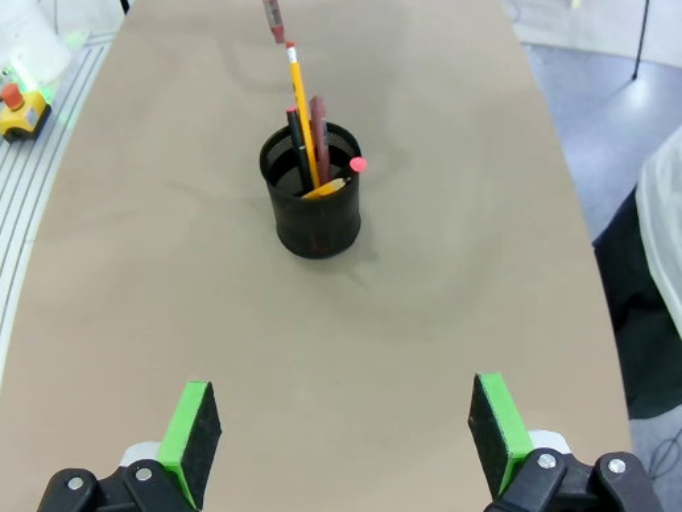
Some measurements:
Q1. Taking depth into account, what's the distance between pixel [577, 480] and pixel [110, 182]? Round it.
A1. 53 cm

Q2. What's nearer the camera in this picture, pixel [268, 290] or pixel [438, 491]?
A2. pixel [438, 491]

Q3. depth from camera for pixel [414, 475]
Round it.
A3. 35 cm

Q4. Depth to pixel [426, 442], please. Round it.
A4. 37 cm

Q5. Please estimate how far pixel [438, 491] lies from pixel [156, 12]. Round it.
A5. 76 cm

